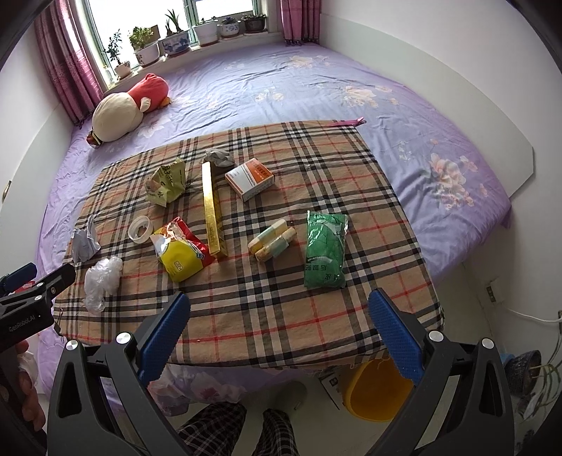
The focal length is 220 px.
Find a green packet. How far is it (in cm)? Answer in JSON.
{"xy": [324, 251], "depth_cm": 22.2}
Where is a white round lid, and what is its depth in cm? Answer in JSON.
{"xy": [140, 228], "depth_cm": 26.6}
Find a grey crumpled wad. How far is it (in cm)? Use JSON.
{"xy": [220, 158], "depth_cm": 29.5}
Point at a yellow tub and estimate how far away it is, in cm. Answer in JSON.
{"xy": [378, 392], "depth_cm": 55.2}
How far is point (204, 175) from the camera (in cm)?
28.7
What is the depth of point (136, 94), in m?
0.78
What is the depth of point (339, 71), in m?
1.03
